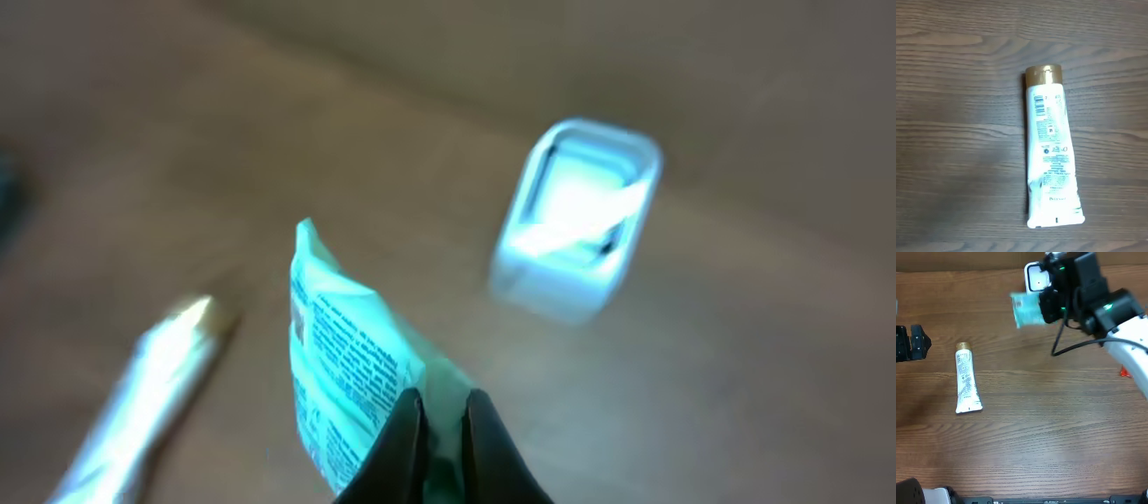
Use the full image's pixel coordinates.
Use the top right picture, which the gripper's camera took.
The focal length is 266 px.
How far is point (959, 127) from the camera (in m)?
0.359
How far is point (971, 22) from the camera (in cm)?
36.5
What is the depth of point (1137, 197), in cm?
38.7
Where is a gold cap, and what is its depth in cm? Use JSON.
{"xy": [1044, 75], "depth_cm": 33.1}
